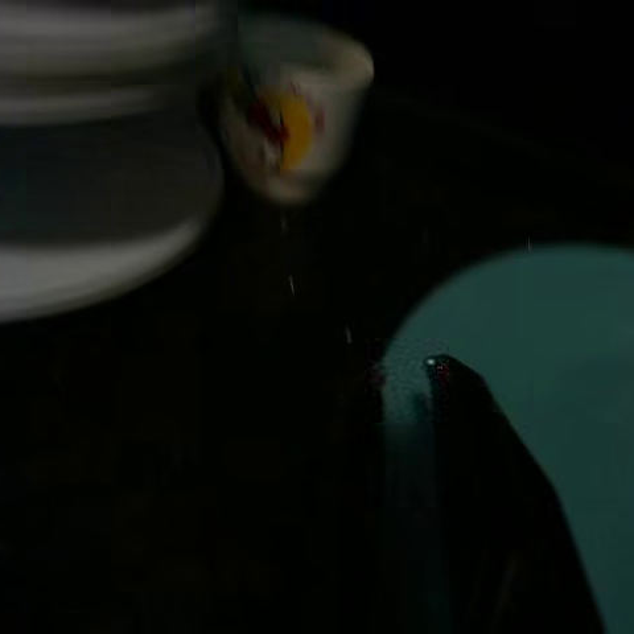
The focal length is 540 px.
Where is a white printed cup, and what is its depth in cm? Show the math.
Location: (295, 89)
Endpoints: (223, 94), (354, 126)
Size in the image = sqrt((354 - 223)^2 + (126 - 94)^2) = 135 px
True size ≈ 7.6 cm
Distance from the camera = focal length * true size / size in the image = 540 * 7.6 / 135 = 30.4 cm
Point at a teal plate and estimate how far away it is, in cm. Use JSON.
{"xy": [633, 366], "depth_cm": 17.2}
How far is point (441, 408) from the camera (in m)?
0.093
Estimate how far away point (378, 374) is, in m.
0.098
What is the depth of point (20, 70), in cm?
14.6
